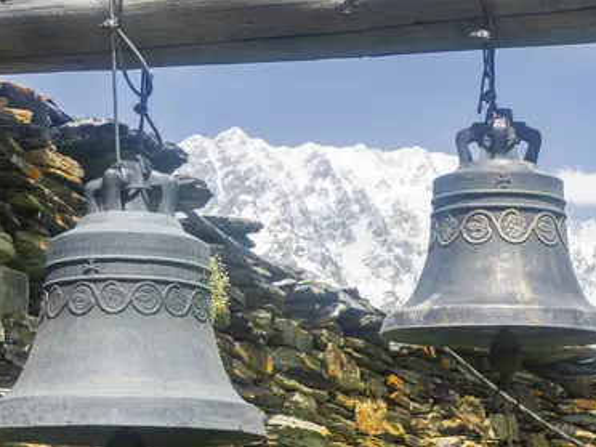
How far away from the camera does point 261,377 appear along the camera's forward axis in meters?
6.08

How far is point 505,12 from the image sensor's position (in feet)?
11.2

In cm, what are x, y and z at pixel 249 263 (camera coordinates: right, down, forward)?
(-22, 18, 619)

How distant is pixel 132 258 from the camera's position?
2961mm

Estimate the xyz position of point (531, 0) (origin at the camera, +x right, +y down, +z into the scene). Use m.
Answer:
(0.57, -0.55, 3.38)

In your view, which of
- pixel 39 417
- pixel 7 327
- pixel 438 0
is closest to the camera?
pixel 39 417

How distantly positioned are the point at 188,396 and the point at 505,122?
3.27 ft

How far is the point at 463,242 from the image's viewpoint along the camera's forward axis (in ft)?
10.7

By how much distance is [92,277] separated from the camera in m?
2.99

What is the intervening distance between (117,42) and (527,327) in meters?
1.29

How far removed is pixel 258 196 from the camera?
78.4 m

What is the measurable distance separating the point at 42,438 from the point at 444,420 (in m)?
4.34

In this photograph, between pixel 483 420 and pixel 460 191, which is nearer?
pixel 460 191

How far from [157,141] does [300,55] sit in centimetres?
48

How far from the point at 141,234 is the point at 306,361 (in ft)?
11.7

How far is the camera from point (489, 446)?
7378 mm

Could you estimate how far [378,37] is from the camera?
11.6 ft

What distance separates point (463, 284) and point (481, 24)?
682mm

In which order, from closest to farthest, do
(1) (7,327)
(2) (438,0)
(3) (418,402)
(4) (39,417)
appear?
(4) (39,417), (2) (438,0), (1) (7,327), (3) (418,402)

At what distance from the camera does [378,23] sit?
3.49 metres

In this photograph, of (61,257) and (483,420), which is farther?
(483,420)

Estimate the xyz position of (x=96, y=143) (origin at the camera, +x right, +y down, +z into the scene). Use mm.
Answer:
(-772, -308, 5332)

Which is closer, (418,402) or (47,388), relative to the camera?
(47,388)
